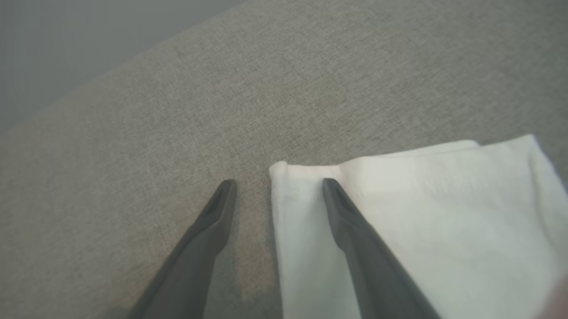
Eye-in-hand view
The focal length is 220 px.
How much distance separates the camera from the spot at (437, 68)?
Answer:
12.7 centimeters
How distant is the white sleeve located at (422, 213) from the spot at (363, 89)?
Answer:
7.1 centimeters
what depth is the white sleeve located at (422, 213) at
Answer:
9.3 centimeters
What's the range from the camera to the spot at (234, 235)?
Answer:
10.2 centimeters
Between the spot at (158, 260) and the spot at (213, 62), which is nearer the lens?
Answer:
the spot at (158, 260)
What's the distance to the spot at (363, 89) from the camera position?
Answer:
12.5 centimeters
